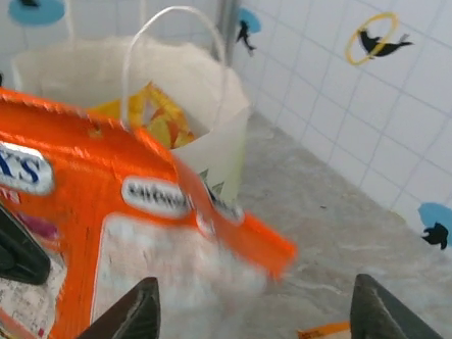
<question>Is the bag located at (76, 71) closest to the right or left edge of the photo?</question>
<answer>Left</answer>
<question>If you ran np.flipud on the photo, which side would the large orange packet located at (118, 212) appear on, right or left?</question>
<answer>Left</answer>
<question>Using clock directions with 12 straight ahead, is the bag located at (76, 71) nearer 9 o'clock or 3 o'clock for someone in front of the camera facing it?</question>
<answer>3 o'clock</answer>
